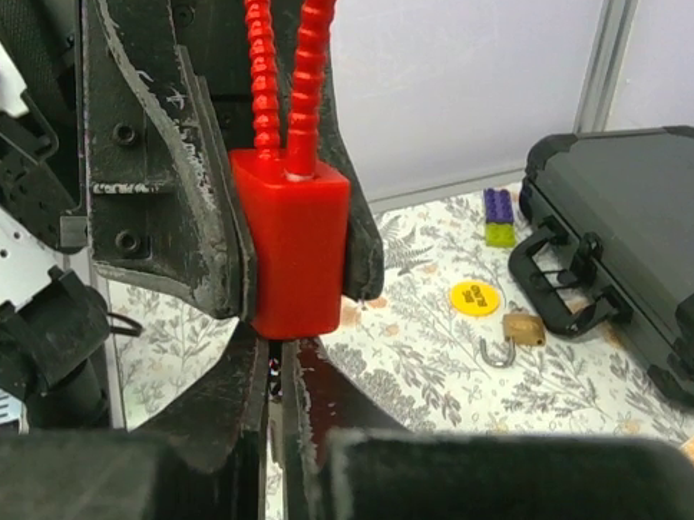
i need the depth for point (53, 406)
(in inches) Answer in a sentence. Point (53, 406) is at a depth of 18.8 inches.
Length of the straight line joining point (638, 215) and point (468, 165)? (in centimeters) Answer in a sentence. The Euclidean distance from point (638, 215) to point (468, 165) measures 36.0 centimeters.
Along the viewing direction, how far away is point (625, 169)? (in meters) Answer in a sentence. The camera sees point (625, 169) at a depth of 0.680 meters.
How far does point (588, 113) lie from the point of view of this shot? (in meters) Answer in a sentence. Seen from the camera, point (588, 113) lies at a depth of 0.954 meters.
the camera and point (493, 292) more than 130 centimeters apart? No
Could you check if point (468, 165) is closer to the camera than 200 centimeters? Yes
